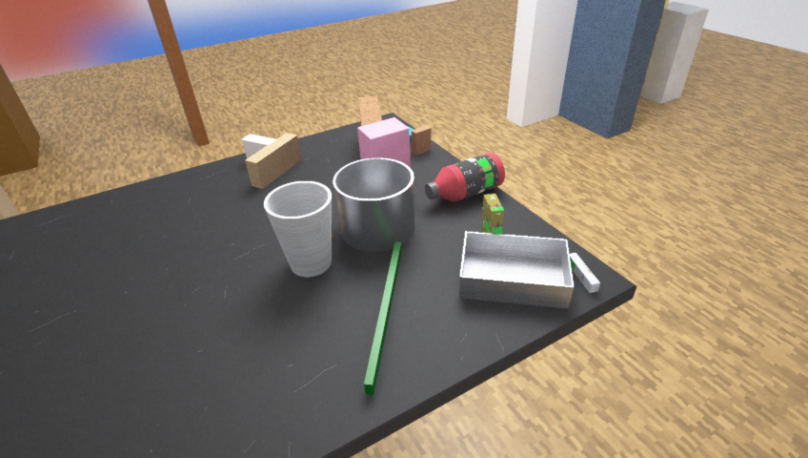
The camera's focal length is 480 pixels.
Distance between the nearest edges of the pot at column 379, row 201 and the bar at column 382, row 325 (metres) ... 0.01
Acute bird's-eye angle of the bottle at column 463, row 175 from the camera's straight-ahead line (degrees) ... 62
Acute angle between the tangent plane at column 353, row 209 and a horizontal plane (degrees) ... 90
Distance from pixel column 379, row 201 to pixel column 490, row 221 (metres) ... 0.18
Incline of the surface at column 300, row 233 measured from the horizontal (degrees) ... 83
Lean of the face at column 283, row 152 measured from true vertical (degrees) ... 1
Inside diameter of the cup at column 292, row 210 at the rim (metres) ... 0.09
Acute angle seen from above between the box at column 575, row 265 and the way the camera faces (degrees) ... 11
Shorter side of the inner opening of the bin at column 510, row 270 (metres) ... 0.10
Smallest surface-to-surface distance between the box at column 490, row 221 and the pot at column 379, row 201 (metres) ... 0.11
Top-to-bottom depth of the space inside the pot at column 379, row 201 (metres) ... 0.10
